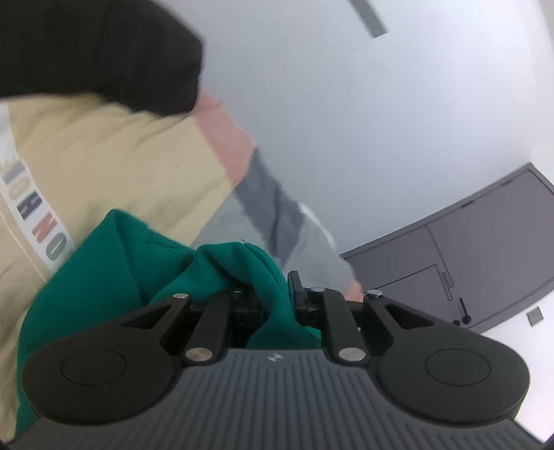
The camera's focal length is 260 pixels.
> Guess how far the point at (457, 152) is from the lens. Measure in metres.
1.326 m.
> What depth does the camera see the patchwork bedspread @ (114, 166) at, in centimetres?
19.9 cm.
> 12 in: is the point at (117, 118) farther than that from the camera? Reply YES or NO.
NO.
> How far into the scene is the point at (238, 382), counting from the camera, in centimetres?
5.1 cm.
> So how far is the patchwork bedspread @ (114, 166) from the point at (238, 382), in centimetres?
22.1 cm.
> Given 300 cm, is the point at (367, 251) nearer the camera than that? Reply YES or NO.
YES.
